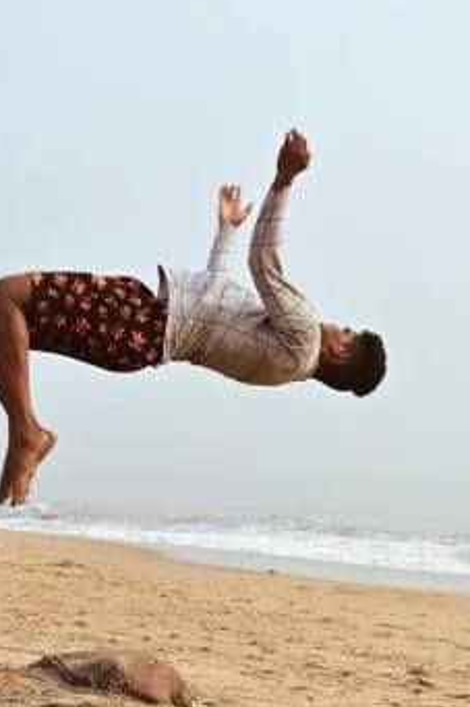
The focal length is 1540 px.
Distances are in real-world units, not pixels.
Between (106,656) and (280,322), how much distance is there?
14.4 feet

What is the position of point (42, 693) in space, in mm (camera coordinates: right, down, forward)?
(-1086, 1915, 8550)

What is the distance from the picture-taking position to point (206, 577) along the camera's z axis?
21.5 meters

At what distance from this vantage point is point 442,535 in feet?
97.9

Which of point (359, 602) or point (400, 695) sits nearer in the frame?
point (400, 695)

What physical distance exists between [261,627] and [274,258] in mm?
10421

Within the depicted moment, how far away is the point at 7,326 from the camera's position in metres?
4.91

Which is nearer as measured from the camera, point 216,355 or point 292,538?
point 216,355

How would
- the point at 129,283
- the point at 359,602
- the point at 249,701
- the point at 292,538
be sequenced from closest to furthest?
the point at 129,283, the point at 249,701, the point at 359,602, the point at 292,538

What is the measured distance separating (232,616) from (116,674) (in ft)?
24.1

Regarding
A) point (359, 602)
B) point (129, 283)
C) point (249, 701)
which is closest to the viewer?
point (129, 283)

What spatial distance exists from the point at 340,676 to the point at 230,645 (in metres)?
1.81

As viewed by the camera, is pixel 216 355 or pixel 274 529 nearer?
pixel 216 355

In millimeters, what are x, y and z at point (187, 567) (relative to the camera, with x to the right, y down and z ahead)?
(-735, 3296, 23568)

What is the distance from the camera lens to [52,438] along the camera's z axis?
529cm

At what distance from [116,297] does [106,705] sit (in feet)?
12.4

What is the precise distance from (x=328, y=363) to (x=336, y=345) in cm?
9

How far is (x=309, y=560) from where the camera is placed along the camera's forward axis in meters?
25.6

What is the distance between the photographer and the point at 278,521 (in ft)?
110

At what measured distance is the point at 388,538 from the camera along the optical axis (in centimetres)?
2963

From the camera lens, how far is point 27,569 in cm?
2063

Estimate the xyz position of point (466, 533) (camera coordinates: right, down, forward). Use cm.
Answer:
(454, 353, 3004)

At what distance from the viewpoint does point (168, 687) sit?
887 centimetres
